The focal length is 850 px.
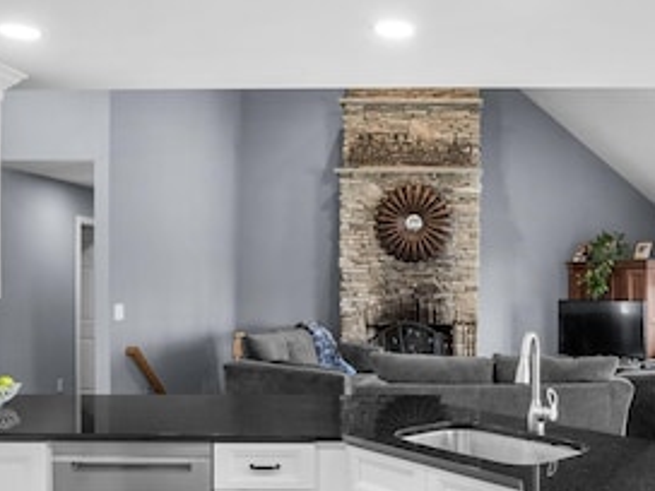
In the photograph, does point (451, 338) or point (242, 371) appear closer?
point (242, 371)

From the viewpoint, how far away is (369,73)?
12.8 ft

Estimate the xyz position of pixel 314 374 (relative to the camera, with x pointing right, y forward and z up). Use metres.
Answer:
(-0.08, 5.71, -0.86)

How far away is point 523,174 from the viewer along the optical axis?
9.21 meters

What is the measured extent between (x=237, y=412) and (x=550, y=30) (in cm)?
190

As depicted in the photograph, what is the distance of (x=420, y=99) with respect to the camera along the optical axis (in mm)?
8899

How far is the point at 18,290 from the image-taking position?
24.1 feet

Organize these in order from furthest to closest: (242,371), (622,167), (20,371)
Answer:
(622,167) > (20,371) > (242,371)

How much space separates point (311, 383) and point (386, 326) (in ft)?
10.0

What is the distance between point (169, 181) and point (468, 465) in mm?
5781

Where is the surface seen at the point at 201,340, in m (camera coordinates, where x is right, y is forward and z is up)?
(-1.12, 8.09, -0.89)

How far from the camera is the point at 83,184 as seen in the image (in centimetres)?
813

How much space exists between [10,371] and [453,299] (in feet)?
13.2

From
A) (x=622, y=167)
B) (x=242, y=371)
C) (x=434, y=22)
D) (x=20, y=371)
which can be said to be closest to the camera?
(x=434, y=22)

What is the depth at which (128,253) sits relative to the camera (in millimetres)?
6840

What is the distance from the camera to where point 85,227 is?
836cm

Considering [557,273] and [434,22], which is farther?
[557,273]

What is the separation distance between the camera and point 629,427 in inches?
199

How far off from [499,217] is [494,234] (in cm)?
20

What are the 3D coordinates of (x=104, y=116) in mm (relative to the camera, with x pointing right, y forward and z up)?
(-1533, 6646, 888)

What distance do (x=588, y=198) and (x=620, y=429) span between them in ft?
16.6

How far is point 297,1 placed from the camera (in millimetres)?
3045

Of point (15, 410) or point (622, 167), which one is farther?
point (622, 167)
